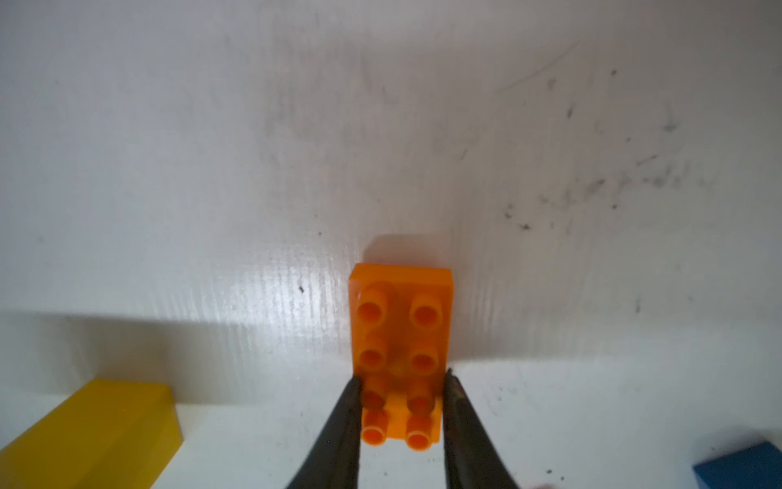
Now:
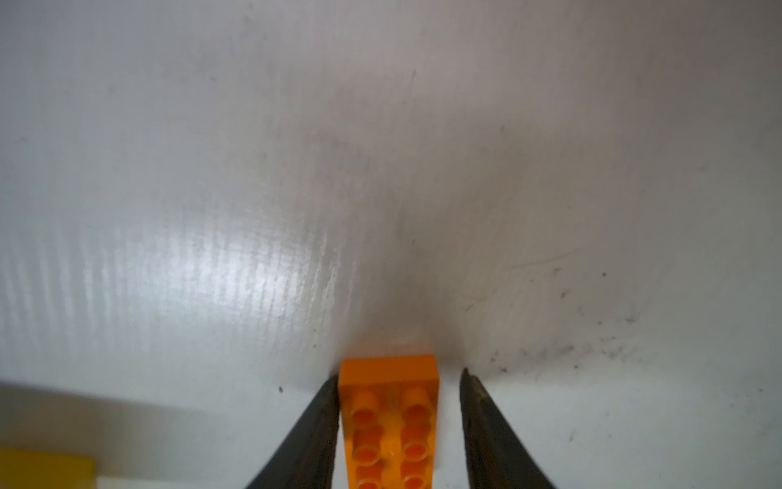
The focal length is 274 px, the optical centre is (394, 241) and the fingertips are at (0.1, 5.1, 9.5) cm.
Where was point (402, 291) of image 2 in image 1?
[389, 152]
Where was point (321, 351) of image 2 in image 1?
[327, 240]
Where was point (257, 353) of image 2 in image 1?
[272, 251]
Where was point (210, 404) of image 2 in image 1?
[246, 316]
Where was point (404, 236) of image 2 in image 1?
[373, 86]
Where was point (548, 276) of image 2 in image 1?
[544, 92]
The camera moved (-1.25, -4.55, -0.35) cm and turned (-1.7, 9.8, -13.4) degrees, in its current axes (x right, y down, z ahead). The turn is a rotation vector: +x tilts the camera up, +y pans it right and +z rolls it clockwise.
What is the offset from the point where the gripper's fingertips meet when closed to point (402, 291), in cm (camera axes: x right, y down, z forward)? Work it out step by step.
In image 1: (389, 152)
Lens distortion: small
Corrected for the turn = (389, 152) rotated by (1.7, -9.8, 13.4) degrees = (364, 138)
Shift in y = 138 - 291 = -153 px
Pixels from centre = 138 - 241 = -103 px
Depth = (focal length · move down - pixels from centre · move ahead) / shift = (274 · (-4.55) - (-103) · (-0.35)) / (-153) = (-1246.7 - 36.05) / (-153) = -1282.75 / (-153) = 8.4 cm
Right of the camera = (x - centre x) · depth / focal length = (402 - 394) · 8.4 / 274 = 0.2 cm
Down from the camera = (y - centre y) · depth / focal length = (291 - 241) · 8.4 / 274 = 1.5 cm
Offset = (right, down, depth) - fingertips = (0.2, 1.5, 8.4) - (0.1, 5.1, 9.5) = (0.1, -3.6, -1.1) cm
Between the fingers? no
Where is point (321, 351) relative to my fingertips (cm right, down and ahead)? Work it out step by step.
In image 1: (327, 240)
Lens distortion: small
Corrected for the turn = (327, 240) rotated by (1.7, -9.8, 13.4) degrees = (278, 209)
Shift in y = 209 - 351 = -142 px
Pixels from centre = 209 - 241 = -32 px
Depth = (focal length · move down - pixels from centre · move ahead) / shift = (274 · (-4.55) - (-32) · (-0.35)) / (-142) = (-1246.7 - 11.2) / (-142) = -1257.9 / (-142) = 8.9 cm
Right of the camera ≈ -2.4 cm
Down from the camera ≈ 3.3 cm
Offset = (right, down, depth) - fingertips = (-2.4, 3.3, 8.9) - (0.1, 5.1, 9.5) = (-2.5, -1.8, -0.6) cm
Between the fingers? no
